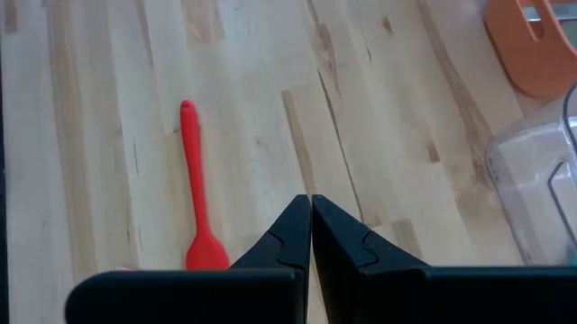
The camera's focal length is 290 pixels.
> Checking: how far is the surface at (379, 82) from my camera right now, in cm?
29.9 centimetres
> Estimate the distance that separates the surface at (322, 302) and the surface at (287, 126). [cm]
17.0 centimetres
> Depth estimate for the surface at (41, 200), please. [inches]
12.2 inches
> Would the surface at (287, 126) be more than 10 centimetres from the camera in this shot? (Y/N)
Y
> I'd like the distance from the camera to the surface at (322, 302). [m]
0.263 metres
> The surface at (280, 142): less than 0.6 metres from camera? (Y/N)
Y
